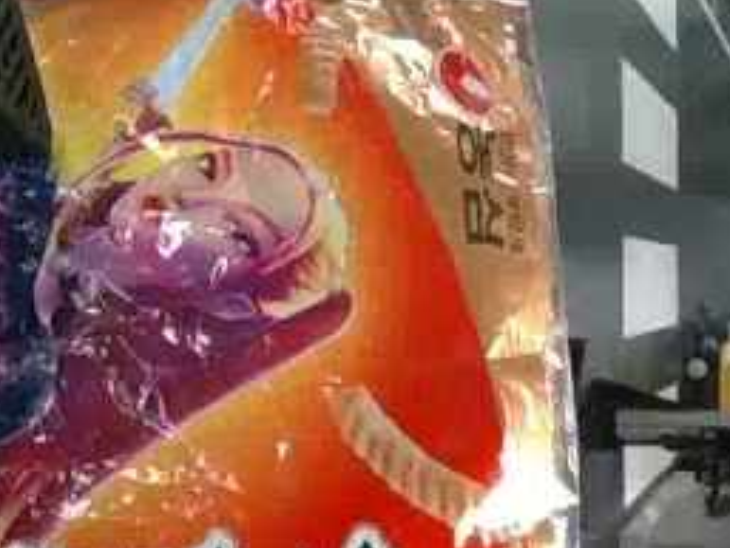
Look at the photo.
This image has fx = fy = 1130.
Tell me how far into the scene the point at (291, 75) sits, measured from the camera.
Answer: 21.5 centimeters
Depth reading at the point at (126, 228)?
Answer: 19.8 centimeters
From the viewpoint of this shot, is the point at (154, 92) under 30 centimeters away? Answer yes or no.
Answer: Yes
